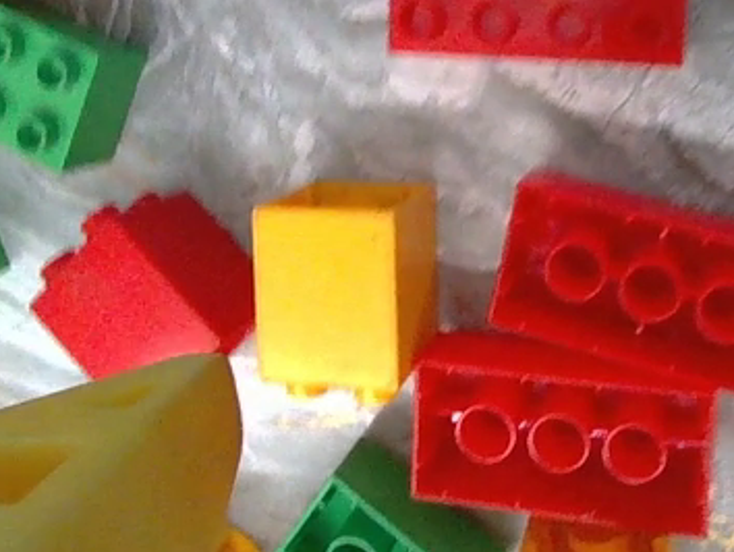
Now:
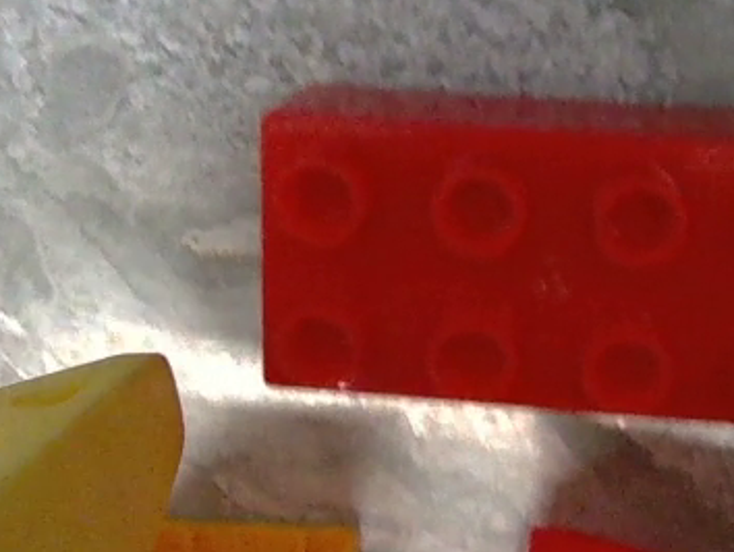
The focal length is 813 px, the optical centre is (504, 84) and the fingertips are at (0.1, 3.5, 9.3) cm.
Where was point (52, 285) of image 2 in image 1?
[272, 42]
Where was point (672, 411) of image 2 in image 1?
[593, 58]
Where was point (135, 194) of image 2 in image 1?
out of view
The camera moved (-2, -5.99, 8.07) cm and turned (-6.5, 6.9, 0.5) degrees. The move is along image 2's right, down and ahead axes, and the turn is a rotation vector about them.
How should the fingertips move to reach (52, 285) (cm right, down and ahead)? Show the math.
Same point in image 1: (272, 42)
Lens distortion: small
Without the rotation = (272, 42) rotated by (6.5, -6.9, -0.5) degrees = (157, -53)
Parallax in y = -53 − 285 = -338 px
Pixels from centre = -53 − 84 = -137 px
Depth = (focal length × move down − pixels from centre × move ahead) / parallax = (813 × (-5.99) − (-137) × 8.07) / (-338) = (-4869.87 − (-1105.59)) / (-338) = -3764.28 / (-338) = 11.1 cm
Right of the camera = (x − centre x) × depth / focal length = (52 − 504) × 11.1 / 813 = -6.2 cm
Down from the camera = (y − centre y) × depth / focal length = (285 − 84) × 11.1 / 813 = 2.7 cm
From the fingertips = (right, down, depth) − fingertips = (-6.2, 2.7, 11.1) − (0.1, 3.5, 9.3) = (-6.3, -0.8, 1.8) cm
Between the fingers? no
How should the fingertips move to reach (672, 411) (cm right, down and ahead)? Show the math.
Same point in image 1: (593, 58)
Lens distortion: small
Without the rotation = (593, 58) rotated by (6.5, -6.9, -0.5) degrees = (494, -35)
Parallax in y = -35 − 411 = -446 px
Pixels from centre = -35 − 84 = -119 px
Depth = (focal length × move down − pixels from centre × move ahead) / parallax = (813 × (-5.99) − (-119) × 8.07) / (-446) = (-4869.87 − (-960.33)) / (-446) = -3909.54 / (-446) = 8.8 cm
Right of the camera = (x − centre x) × depth / focal length = (672 − 504) × 8.8 / 813 = 1.8 cm
Down from the camera = (y − centre y) × depth / focal length = (411 − 84) × 8.8 / 813 = 3.5 cm
From the fingertips = (right, down, depth) − fingertips = (1.8, 3.5, 8.8) − (0.1, 3.5, 9.3) = (1.7, 0.0, -0.5) cm
Between the fingers? yes
